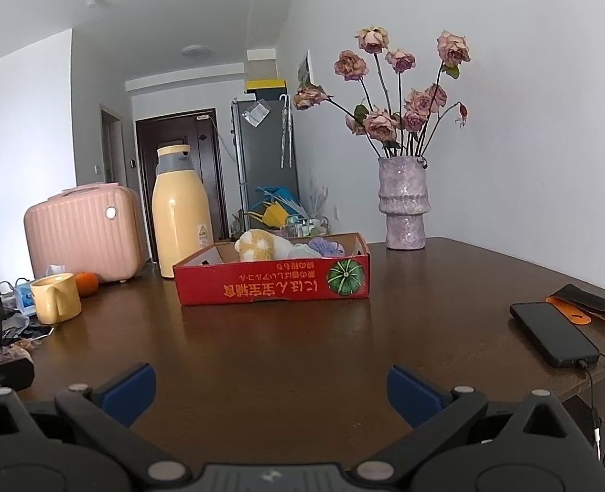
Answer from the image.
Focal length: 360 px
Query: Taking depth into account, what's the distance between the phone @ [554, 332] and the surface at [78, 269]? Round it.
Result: They're about 37 inches apart.
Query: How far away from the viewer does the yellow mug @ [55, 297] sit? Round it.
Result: Approximately 20 inches.
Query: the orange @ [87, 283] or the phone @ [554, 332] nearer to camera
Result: The phone, I think.
